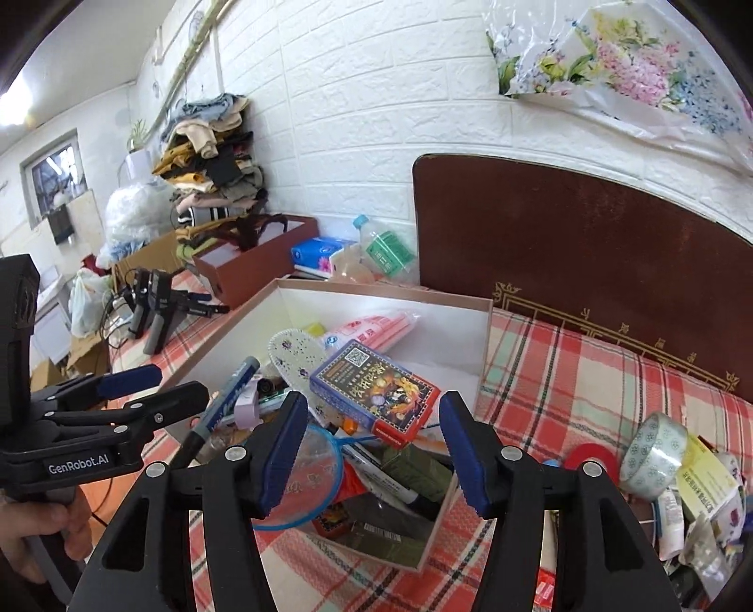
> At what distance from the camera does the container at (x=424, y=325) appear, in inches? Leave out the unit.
13.1
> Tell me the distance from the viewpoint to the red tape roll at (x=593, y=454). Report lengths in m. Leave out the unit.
0.218
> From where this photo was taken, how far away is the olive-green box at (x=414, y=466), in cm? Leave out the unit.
19.9
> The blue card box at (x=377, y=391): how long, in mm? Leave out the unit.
92
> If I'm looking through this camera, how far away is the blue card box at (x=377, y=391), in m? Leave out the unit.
0.215
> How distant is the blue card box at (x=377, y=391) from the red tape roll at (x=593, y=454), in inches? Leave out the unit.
9.7
